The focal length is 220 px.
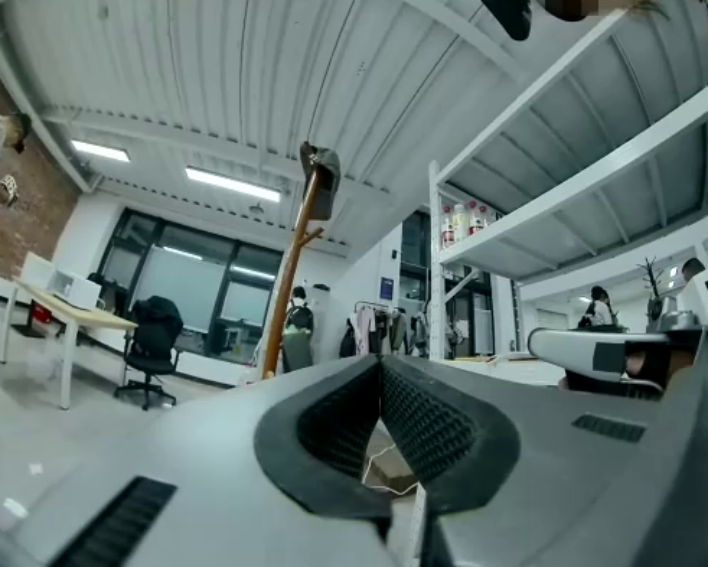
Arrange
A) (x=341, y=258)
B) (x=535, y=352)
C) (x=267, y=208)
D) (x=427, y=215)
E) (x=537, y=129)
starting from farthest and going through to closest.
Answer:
(x=427, y=215) → (x=341, y=258) → (x=267, y=208) → (x=537, y=129) → (x=535, y=352)

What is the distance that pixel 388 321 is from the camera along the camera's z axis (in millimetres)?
3912

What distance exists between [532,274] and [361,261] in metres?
3.54

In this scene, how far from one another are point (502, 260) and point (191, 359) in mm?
4482

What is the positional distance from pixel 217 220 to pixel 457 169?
4.19 meters

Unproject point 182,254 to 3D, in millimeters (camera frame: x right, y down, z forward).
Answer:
(-3269, -450, 3630)

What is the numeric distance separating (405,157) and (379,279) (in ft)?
8.70

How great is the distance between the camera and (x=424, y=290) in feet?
16.64

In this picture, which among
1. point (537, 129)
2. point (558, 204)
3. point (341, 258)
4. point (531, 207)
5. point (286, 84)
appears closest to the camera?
point (558, 204)

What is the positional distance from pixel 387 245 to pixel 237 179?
10.559 ft

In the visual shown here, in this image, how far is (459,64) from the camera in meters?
1.02

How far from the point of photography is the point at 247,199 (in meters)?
3.24

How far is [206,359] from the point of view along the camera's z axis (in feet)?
11.25

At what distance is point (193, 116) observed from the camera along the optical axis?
5.533 feet

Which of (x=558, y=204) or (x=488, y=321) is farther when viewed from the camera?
(x=488, y=321)

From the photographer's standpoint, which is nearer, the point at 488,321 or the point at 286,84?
the point at 286,84

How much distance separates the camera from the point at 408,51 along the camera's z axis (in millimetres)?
1027

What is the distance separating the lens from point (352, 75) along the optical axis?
1291 millimetres

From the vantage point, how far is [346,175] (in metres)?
2.46

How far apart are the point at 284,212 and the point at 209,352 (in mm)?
2797

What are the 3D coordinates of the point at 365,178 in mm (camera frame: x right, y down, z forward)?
(124, -1278, 2453)

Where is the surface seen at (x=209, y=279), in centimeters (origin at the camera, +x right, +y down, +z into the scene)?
(-268.8, -2.0, 377.0)

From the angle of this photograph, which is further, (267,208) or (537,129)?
(267,208)
